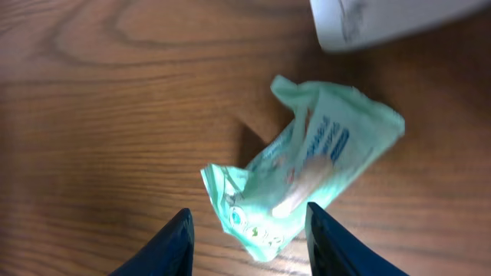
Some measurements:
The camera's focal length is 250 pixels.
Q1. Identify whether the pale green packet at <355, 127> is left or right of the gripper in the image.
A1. Right.

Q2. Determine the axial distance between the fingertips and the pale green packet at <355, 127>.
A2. 60mm.

